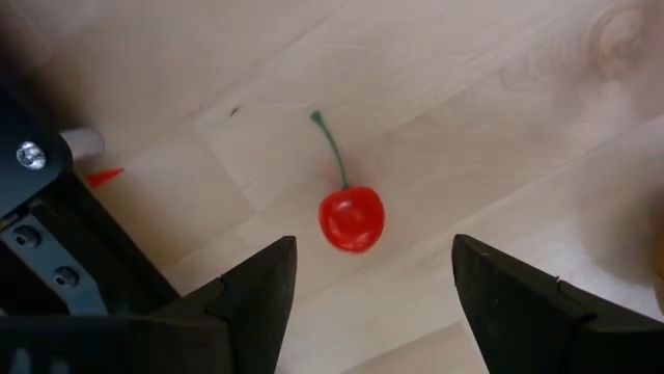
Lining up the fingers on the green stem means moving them two centimetres left and four centimetres up.
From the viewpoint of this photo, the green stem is thirteen centimetres away.
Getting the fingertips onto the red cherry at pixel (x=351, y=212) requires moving zero centimetres left, zero centimetres up and two centimetres forward.
